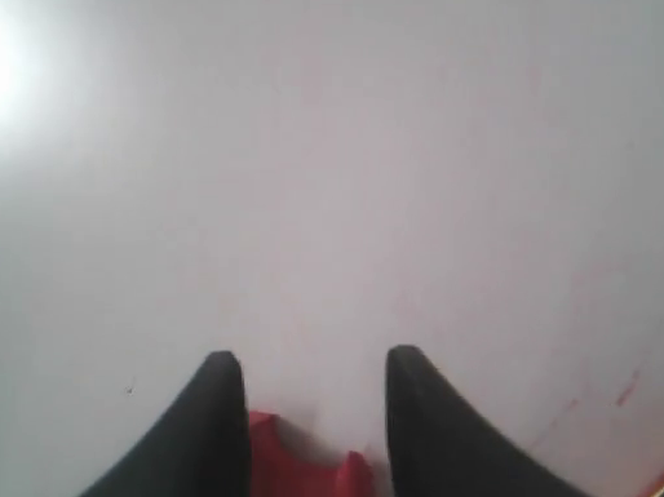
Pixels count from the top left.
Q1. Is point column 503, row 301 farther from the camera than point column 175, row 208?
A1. No

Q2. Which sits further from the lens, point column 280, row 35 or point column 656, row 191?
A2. Point column 280, row 35

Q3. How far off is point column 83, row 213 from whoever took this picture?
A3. Approximately 25 cm

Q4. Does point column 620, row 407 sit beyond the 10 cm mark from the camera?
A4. Yes

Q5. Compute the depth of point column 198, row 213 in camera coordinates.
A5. Approximately 22 cm

